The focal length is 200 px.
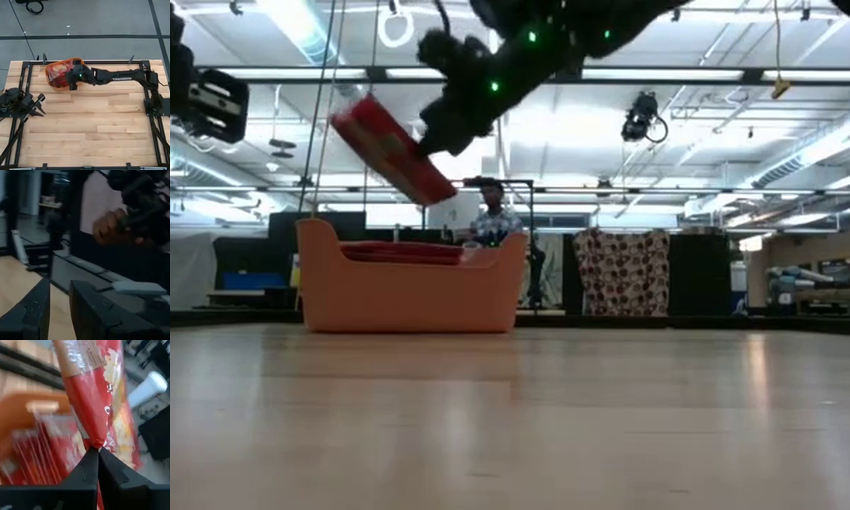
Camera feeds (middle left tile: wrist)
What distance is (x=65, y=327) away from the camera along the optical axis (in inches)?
15.80

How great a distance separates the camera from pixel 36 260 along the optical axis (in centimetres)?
81.2

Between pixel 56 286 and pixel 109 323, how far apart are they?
1.727 ft

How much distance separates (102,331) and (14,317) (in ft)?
0.093

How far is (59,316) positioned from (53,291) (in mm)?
117

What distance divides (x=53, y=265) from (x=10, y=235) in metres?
0.229

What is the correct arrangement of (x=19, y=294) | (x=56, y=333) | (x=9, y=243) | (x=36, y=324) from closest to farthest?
(x=36, y=324) → (x=56, y=333) → (x=19, y=294) → (x=9, y=243)

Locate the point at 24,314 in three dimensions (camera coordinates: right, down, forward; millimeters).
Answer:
(-20, 20, 63)

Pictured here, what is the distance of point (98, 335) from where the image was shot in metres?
0.069

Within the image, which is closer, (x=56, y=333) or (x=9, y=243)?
(x=56, y=333)

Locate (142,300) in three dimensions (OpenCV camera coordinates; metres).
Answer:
(0.177, 0.144, 0.673)

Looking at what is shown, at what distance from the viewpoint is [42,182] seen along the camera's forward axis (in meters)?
4.285

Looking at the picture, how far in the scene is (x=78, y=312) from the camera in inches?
3.44

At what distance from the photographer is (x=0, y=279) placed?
1.837 ft

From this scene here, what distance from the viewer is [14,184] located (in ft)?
2.240

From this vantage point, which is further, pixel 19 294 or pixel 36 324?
pixel 19 294

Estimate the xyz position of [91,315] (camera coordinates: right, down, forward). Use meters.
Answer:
(0.002, 0.022, 0.073)

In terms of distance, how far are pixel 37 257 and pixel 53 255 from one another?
0.079m

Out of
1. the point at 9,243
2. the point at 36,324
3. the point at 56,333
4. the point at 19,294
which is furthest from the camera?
the point at 9,243

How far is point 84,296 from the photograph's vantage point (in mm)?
83

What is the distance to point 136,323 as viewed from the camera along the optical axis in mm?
65

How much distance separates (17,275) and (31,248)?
8.39 inches
